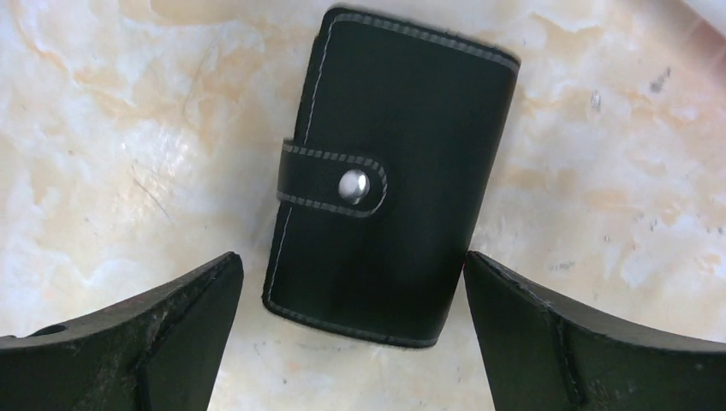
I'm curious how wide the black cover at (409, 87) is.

Maybe 7.0 cm.

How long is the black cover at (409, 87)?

I make the black cover at (409, 87) about 10.5 cm.

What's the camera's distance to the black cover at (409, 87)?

Maybe 11.6 cm.

